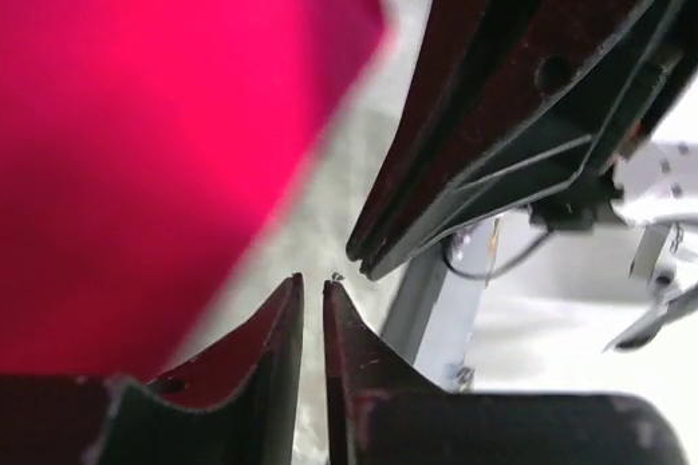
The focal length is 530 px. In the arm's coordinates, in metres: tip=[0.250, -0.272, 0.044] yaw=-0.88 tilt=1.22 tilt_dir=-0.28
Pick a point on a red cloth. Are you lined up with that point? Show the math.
Red cloth: at (127, 70)
Spot straight below the gripper: (203, 268)
Gap right in the image: about -0.028 m
Gap up in the image: about 0.061 m
Image right, in the arm's axes = (cos(yaw), sin(yaw)) = (cos(-0.88), sin(-0.88)) = (0.637, -0.771)
Image up, in the arm's axes = (-sin(yaw), cos(yaw)) = (0.771, 0.637)
Move = gap right * image right + gap up * image up = -0.028 * (0.637, -0.771) + 0.061 * (0.771, 0.637) = (0.029, 0.060) m
Goal = tip + move = (0.250, -0.272) + (0.029, 0.060) = (0.279, -0.212) m
Distance to move = sqrt(0.029^2 + 0.060^2) = 0.067 m
Lined up (within 0.02 m)? 0.067 >= 0.02, so no
